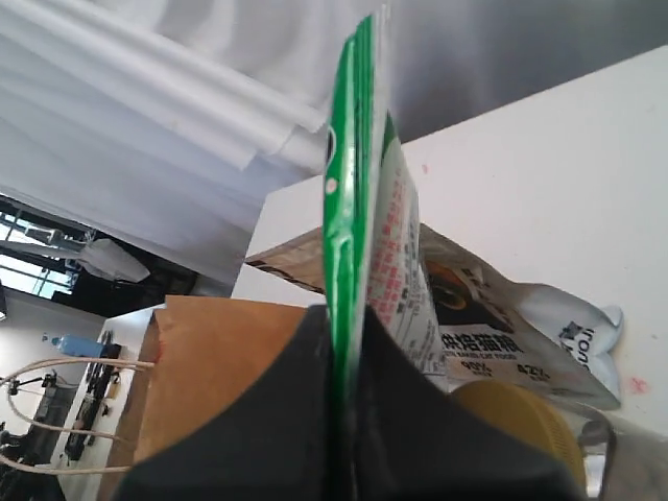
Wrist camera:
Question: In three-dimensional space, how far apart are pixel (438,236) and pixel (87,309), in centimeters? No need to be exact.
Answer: Looks like 504 centimeters.

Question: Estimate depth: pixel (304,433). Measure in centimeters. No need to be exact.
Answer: Approximately 6 centimeters.

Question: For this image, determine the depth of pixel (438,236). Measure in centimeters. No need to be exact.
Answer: Maybe 30 centimeters.

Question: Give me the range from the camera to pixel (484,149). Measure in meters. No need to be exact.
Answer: Approximately 0.62 meters.

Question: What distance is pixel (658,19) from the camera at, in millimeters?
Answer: Somewhere near 610 millimeters.

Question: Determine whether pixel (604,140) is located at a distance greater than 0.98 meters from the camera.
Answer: nope

